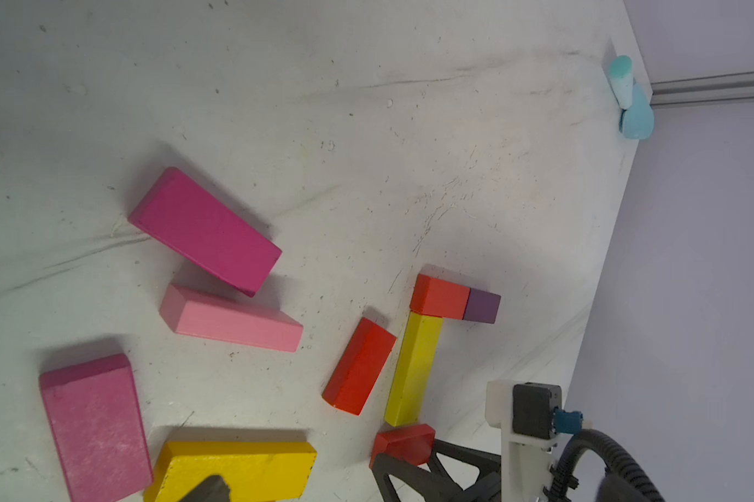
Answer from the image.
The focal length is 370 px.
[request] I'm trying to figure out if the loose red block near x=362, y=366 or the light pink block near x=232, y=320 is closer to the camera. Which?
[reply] The light pink block
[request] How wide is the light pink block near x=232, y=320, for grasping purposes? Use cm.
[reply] 1.8 cm
